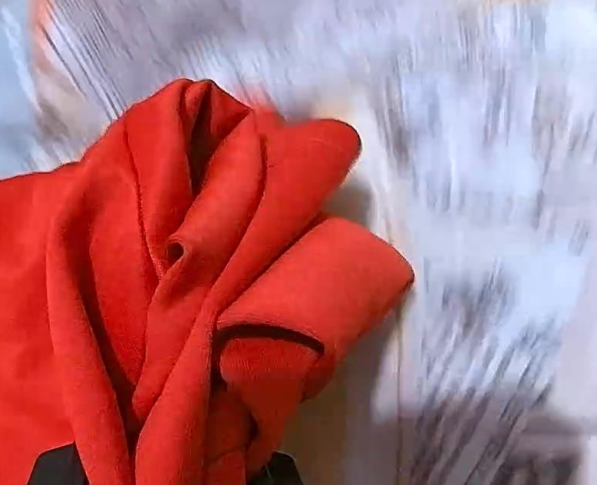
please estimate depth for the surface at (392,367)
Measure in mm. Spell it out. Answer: one hundred twenty-five millimetres
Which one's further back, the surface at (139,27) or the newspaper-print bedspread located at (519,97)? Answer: the surface at (139,27)
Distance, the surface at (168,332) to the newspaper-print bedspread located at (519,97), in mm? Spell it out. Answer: one hundred thirty millimetres
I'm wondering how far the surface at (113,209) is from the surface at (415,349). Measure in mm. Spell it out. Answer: eighty-seven millimetres
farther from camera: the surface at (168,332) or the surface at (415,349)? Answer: the surface at (415,349)
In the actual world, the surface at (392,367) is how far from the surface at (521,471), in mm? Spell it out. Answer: forty-six millimetres
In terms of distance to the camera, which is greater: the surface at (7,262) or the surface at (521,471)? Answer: the surface at (7,262)
